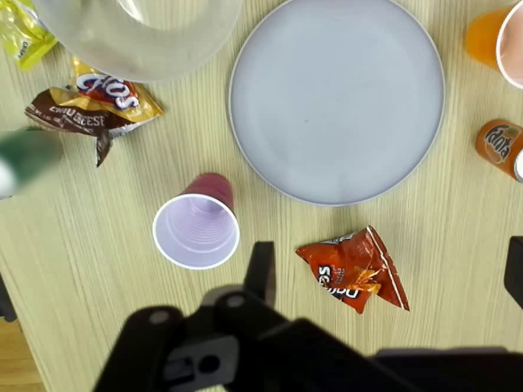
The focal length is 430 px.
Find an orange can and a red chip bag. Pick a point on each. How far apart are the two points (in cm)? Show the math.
Orange can: at (519, 152), depth ≈ 47.6 cm
Red chip bag: at (348, 272), depth ≈ 58.1 cm
Difference in the image plane ≈ 23.1 cm
Depth difference = 58.1 - 47.6 = 10.5 cm
Total distance = sqrt(difference in the image plane^2 + depth difference^2) = sqrt(23.1^2 + 10.5^2) = 25.4 cm
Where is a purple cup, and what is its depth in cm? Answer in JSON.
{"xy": [197, 223], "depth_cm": 54.4}
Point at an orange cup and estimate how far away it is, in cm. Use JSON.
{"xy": [519, 43], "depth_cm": 50.3}
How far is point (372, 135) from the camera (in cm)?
55.5
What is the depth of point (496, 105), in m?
0.55
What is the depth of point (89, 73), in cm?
48.0
